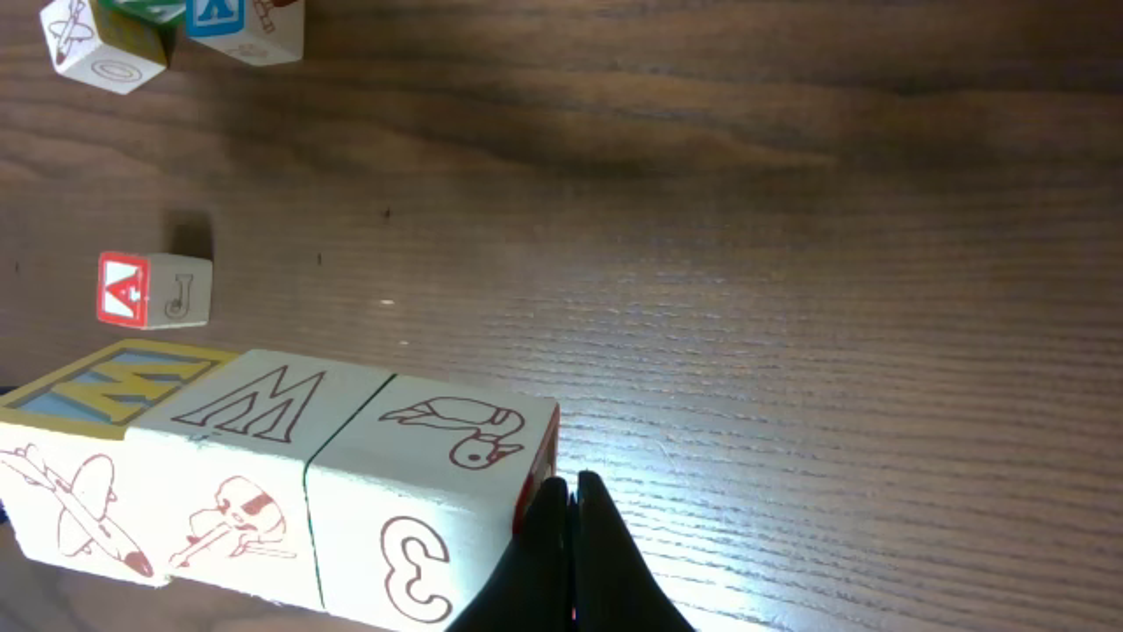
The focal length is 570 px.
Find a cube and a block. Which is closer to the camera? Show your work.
Cube: pixel (153, 287), depth: about 23.3 cm
Block: pixel (427, 474), depth: about 7.8 cm
Compare the depths: 7.8 < 23.3
Answer: block
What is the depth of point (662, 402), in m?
0.195
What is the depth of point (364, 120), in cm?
22.8
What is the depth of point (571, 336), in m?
0.204
